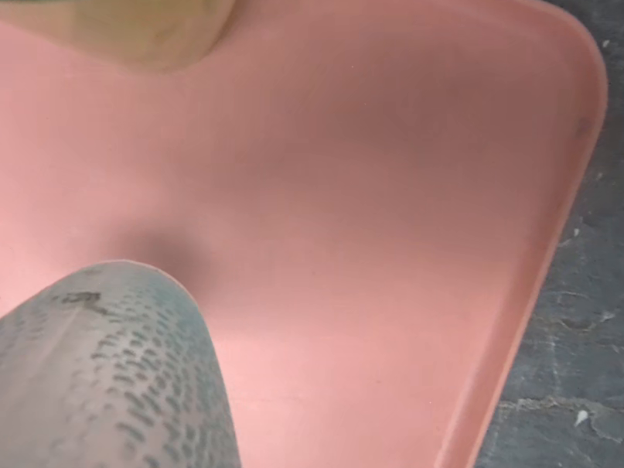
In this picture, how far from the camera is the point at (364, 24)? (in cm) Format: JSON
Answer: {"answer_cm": 21.3}
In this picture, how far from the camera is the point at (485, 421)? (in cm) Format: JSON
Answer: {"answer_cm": 23.1}
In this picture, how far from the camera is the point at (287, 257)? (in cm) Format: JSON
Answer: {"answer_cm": 22.0}
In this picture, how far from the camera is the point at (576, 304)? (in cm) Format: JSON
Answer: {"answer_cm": 24.6}
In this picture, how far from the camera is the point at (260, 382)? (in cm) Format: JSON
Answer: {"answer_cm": 22.5}
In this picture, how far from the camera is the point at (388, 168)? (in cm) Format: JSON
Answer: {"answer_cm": 22.2}
